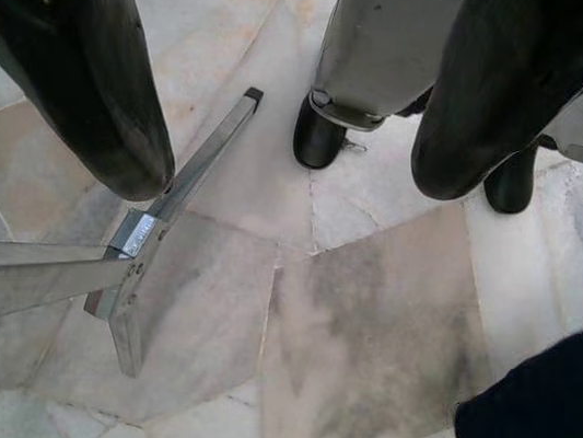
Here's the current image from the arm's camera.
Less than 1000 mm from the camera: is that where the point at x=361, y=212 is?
yes

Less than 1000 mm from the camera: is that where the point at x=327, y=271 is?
yes

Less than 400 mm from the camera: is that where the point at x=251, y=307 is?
no

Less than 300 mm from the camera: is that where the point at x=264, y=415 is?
no

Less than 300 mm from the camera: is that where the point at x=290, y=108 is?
no

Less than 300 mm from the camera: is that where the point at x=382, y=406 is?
no

